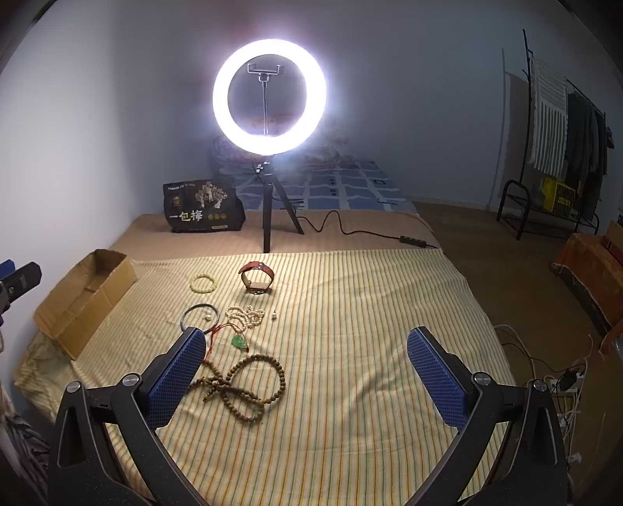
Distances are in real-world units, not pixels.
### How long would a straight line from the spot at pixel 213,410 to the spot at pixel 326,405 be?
13.8 centimetres.

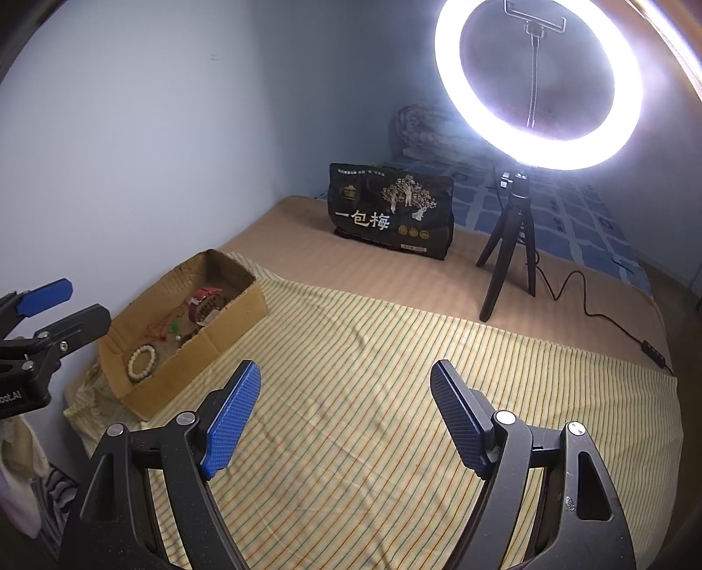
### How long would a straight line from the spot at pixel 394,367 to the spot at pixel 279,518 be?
20.9 centimetres.

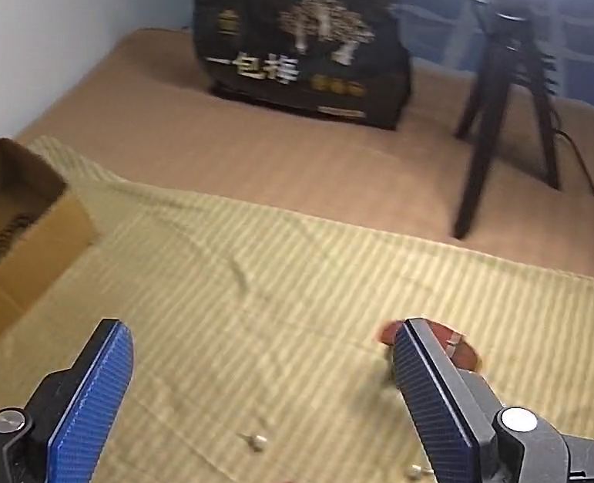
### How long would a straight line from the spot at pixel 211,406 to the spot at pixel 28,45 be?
51.9 centimetres.

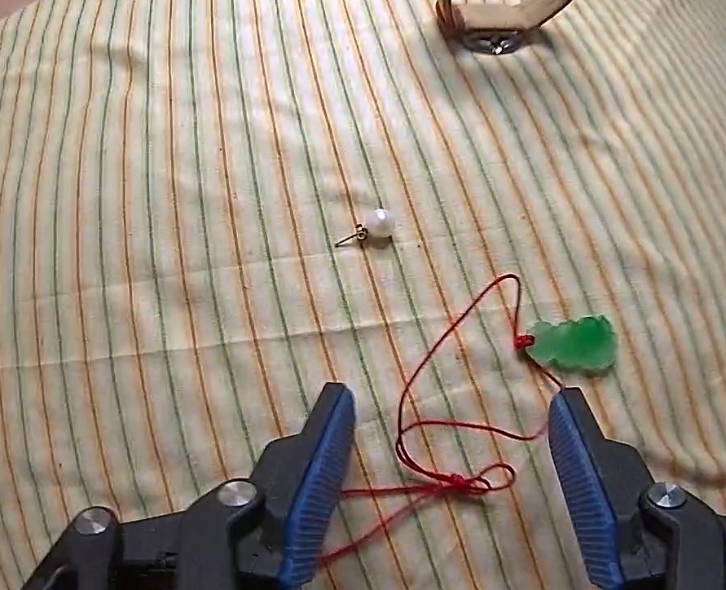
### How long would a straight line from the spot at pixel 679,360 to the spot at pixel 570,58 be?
13.4 centimetres.

